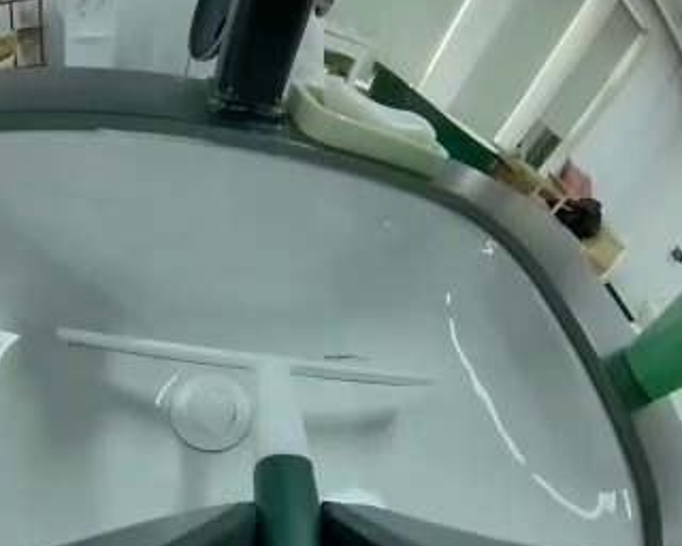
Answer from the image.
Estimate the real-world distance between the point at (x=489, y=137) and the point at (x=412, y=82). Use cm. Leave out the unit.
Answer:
116.0
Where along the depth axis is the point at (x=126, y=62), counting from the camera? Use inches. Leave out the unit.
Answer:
81.6
